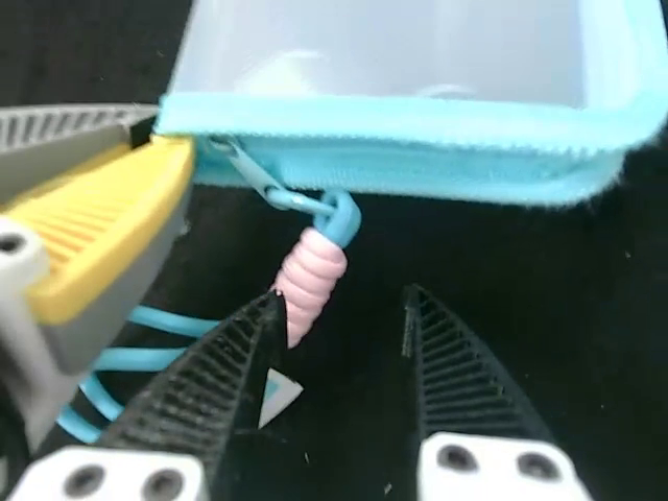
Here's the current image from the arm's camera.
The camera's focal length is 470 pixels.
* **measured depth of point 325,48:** 17.0 cm
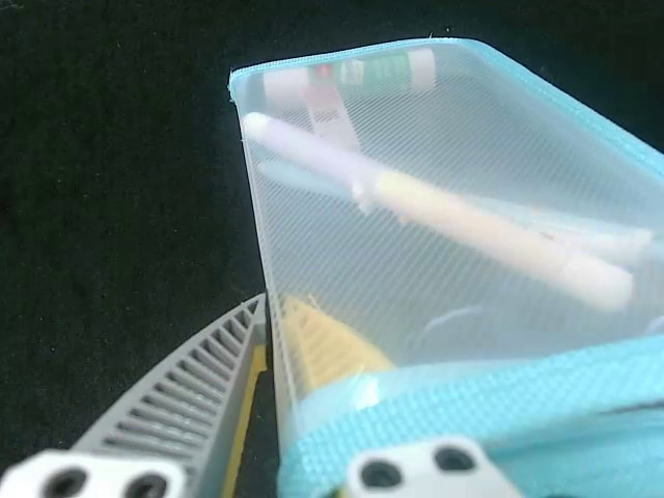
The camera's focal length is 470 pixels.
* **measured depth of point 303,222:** 20.1 cm
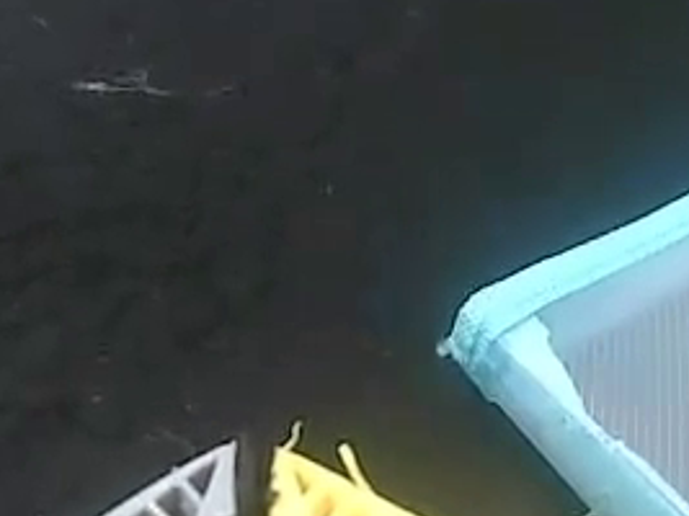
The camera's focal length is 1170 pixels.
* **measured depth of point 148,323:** 25.8 cm
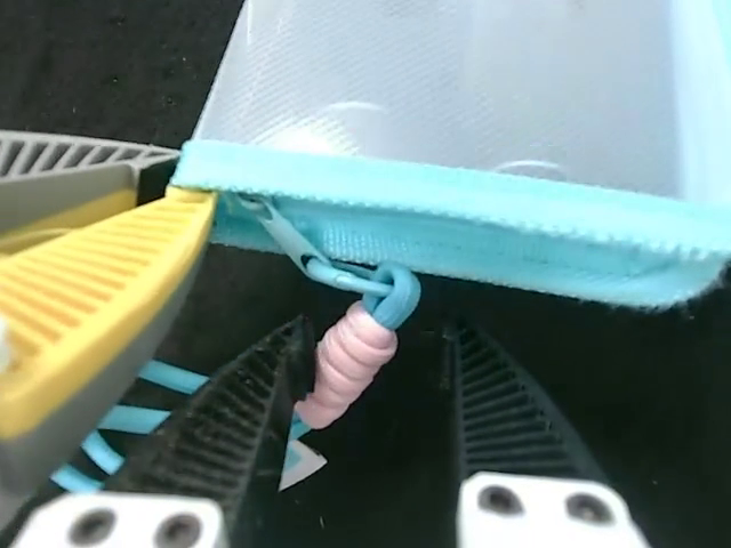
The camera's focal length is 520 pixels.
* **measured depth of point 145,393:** 17.3 cm
